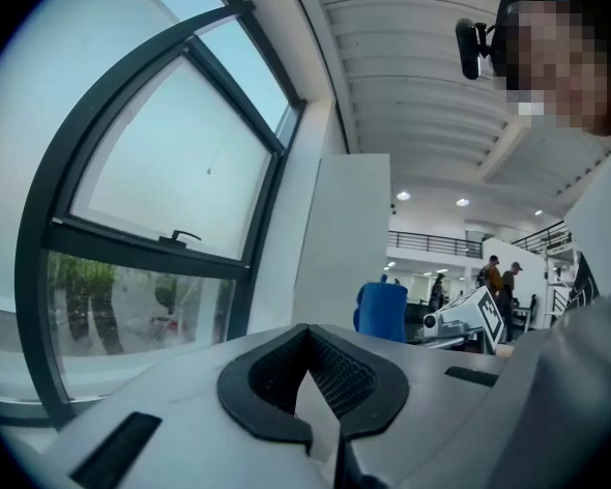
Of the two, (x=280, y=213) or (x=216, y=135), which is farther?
(x=280, y=213)

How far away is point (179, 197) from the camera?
506mm

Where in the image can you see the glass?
[166,171]

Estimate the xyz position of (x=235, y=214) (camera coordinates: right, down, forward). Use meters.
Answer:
(-0.371, -0.159, 0.785)

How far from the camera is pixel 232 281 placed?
0.883m

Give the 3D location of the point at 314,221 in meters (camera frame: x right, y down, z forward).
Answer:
(0.045, -0.121, 0.801)

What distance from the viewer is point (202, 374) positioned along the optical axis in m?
0.045

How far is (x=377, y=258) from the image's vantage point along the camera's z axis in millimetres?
670

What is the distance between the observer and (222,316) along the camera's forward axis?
2.753 feet

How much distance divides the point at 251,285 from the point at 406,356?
0.874 metres

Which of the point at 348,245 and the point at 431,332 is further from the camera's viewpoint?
the point at 348,245

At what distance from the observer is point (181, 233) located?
53.2cm

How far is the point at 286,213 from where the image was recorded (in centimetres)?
85.8

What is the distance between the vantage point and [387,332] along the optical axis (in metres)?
0.114

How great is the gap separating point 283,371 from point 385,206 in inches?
30.98

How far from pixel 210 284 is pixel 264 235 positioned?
0.410m

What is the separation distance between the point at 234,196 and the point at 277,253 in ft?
1.237

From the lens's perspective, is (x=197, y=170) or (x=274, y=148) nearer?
(x=197, y=170)
